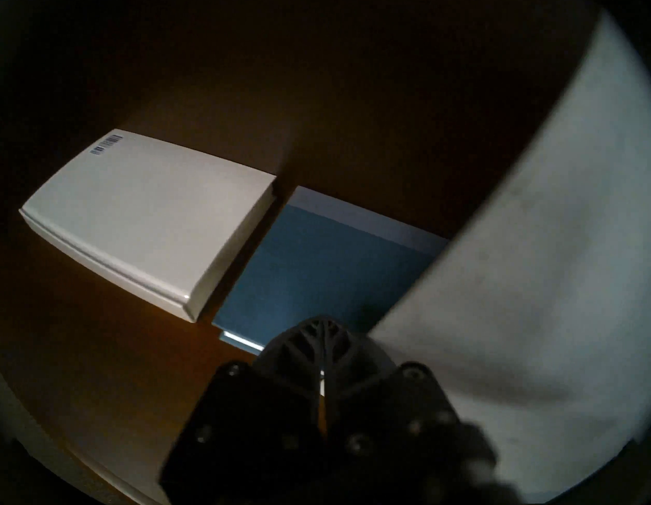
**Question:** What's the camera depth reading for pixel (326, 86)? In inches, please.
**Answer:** Its depth is about 7.0 in.

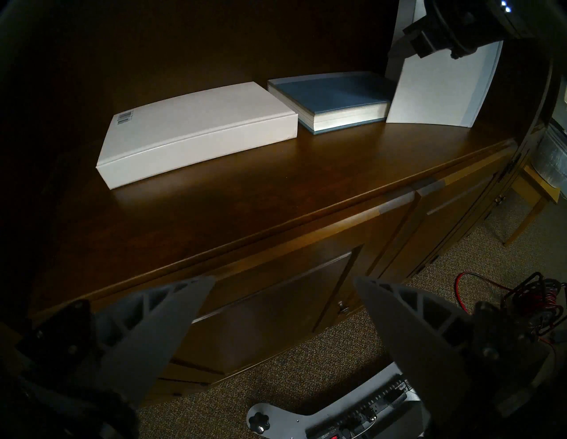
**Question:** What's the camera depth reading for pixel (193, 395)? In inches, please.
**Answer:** Its depth is about 26.3 in.

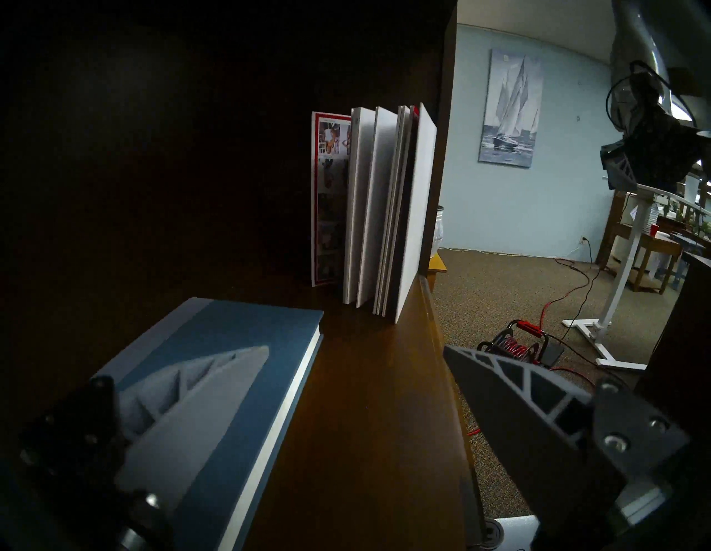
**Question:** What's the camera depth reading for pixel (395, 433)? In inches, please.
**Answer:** Its depth is about 7.6 in.

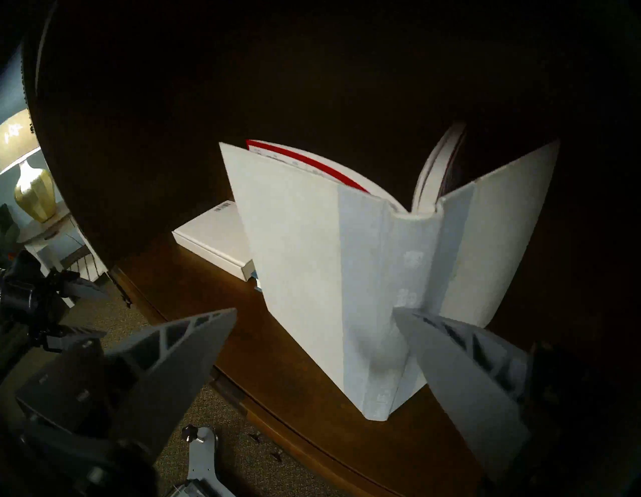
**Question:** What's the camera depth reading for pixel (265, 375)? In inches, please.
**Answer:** Its depth is about 11.0 in.

